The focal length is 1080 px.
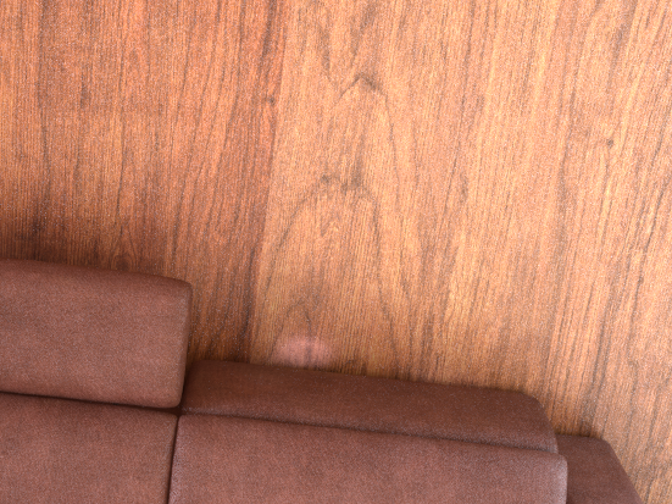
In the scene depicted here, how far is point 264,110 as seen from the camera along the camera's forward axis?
5.99ft

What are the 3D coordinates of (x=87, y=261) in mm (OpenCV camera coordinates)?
(-439, 17, 1902)

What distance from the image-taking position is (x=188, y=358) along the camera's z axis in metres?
1.97

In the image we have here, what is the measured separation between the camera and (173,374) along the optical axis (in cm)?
171

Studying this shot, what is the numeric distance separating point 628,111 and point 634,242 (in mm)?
234

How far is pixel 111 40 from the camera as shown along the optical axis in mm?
1779

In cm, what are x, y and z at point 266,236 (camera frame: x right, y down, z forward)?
(-12, -3, 190)

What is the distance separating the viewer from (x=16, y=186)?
6.08 feet

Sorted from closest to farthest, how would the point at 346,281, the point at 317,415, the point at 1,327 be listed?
the point at 1,327 < the point at 317,415 < the point at 346,281

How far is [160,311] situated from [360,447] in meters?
0.39

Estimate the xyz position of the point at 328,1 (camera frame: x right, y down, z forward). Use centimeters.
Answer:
(-1, -40, 177)

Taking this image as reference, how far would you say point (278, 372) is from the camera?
1.91m

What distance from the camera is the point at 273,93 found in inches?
71.5

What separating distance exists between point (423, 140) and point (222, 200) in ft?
1.18

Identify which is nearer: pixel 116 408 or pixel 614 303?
pixel 116 408

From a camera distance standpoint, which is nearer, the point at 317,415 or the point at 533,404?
the point at 317,415

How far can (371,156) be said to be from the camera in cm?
186

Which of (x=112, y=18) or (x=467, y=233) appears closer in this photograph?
(x=112, y=18)

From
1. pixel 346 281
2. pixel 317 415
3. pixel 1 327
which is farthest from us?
pixel 346 281

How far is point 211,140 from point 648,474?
105 centimetres

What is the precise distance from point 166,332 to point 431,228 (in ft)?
1.66

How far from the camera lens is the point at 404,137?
185cm

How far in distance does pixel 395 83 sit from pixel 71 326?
2.17ft
